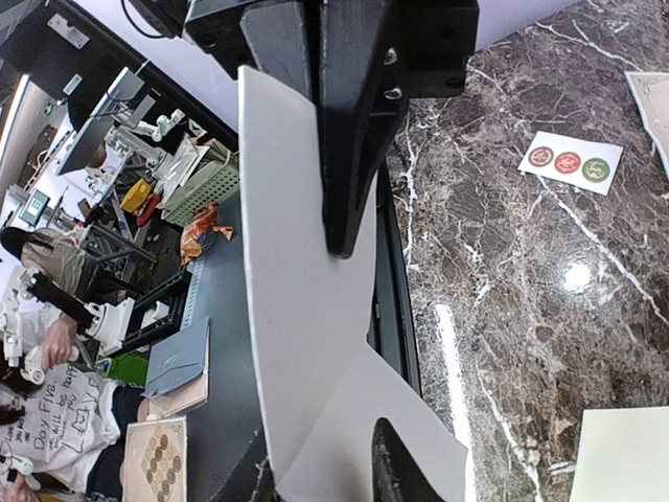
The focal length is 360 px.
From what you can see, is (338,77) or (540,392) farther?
(540,392)

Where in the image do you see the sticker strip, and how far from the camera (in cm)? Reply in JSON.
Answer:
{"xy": [570, 162], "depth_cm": 32.6}

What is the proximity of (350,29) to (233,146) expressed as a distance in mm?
721

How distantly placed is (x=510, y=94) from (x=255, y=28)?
473 mm

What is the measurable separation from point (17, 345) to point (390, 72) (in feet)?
2.984

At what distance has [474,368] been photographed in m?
0.302

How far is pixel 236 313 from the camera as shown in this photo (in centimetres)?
58.8

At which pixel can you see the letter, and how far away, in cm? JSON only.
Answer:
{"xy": [303, 314], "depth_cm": 8.6}

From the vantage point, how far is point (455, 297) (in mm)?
354

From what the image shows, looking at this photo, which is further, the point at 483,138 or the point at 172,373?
the point at 172,373

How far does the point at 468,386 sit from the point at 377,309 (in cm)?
14.5

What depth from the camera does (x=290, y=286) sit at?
80 mm

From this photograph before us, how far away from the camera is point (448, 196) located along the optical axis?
0.424m

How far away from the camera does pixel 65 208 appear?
2783mm

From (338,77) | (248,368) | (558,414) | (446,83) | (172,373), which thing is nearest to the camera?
(338,77)

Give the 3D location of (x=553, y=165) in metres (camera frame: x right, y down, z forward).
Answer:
(0.258, -0.097, 0.340)

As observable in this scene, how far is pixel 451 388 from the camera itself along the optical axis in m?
0.307

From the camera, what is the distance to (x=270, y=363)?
2.80 inches

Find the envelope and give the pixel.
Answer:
(622, 455)

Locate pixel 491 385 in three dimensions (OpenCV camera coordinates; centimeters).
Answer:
(15.0, 12.0, 28.3)
